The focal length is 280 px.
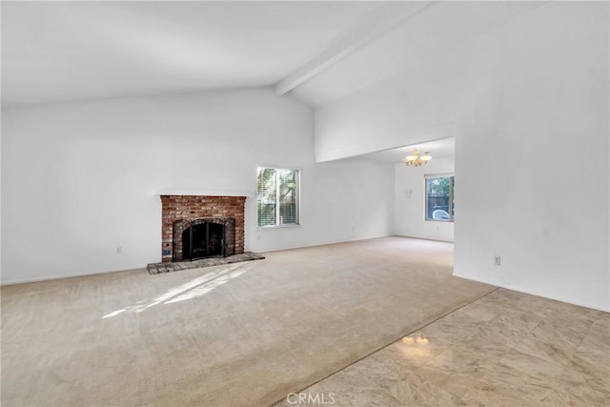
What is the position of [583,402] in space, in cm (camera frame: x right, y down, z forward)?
(169, 121, 169)

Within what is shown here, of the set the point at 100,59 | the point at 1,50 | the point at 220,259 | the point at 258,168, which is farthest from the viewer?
the point at 258,168

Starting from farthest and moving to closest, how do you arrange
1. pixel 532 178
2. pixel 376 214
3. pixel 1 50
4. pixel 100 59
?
pixel 376 214 > pixel 532 178 > pixel 100 59 > pixel 1 50

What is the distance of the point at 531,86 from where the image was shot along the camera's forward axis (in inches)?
144

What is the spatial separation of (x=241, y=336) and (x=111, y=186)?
12.8ft

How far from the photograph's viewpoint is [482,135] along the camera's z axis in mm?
4133

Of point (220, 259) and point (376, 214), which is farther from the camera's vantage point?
point (376, 214)

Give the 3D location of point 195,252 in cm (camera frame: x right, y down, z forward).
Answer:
(-226, 101, 577)

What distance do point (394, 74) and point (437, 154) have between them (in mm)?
3074

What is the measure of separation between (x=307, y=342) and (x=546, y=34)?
465cm

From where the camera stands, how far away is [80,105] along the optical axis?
14.9 ft

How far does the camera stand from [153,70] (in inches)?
153

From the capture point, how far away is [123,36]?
2.80m

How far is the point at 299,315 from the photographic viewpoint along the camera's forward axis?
3.00m

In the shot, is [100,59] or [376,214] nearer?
[100,59]

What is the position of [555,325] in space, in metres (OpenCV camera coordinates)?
(2.47, 1.20, 2.75)

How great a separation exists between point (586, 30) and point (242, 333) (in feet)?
16.6

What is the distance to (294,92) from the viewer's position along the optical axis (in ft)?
23.0

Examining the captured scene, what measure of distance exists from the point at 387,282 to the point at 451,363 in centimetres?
207

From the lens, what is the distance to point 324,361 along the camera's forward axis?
6.97ft

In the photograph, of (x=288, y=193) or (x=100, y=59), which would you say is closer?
(x=100, y=59)

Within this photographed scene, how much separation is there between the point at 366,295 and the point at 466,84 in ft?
11.6

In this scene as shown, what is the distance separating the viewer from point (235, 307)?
10.6ft
